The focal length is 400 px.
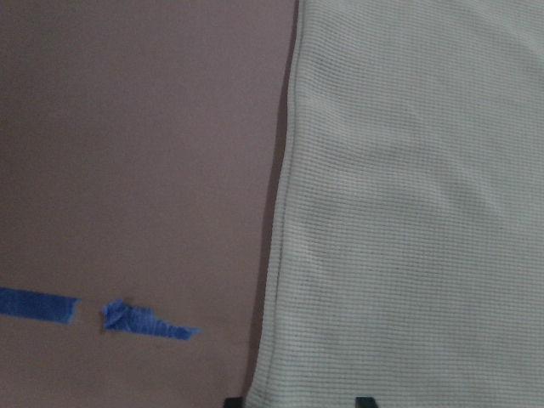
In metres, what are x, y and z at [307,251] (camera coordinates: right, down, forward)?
(0.015, 0.020, 0.175)

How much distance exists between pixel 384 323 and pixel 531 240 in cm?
9.1

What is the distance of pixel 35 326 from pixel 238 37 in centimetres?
15.1

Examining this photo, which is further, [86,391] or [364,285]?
[364,285]

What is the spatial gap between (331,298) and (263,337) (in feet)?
0.111

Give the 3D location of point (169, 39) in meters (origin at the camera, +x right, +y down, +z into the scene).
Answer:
(-0.047, -0.076, 0.180)

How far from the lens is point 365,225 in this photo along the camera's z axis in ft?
0.604

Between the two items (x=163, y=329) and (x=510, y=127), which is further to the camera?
(x=510, y=127)

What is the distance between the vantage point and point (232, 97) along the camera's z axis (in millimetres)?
182

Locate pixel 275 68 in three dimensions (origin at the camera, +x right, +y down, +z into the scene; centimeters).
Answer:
(0.2, -6.6, 18.8)

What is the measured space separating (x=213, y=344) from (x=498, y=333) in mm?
134

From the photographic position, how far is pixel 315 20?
195mm

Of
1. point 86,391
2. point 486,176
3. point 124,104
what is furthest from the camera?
point 486,176

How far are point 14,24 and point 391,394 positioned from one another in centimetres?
22.9

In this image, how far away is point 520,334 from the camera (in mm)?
190

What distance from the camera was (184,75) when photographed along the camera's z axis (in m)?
0.179

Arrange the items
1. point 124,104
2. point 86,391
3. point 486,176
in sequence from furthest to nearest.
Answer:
point 486,176, point 124,104, point 86,391

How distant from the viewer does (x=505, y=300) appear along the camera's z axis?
0.191 meters

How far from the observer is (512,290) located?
7.60 inches

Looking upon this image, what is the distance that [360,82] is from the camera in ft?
0.643

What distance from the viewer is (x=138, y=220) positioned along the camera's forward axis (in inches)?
6.50

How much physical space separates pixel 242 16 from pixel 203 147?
6.8 centimetres

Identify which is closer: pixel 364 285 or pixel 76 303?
pixel 76 303
